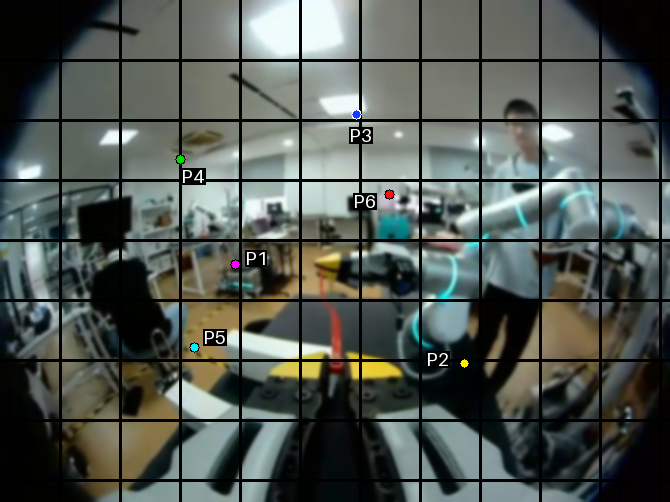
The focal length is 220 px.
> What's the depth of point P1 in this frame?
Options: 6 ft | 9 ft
9 ft
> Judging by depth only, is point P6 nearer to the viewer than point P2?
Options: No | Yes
No
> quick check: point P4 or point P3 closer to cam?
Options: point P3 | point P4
point P3
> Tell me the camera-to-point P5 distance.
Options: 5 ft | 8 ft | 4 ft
5 ft
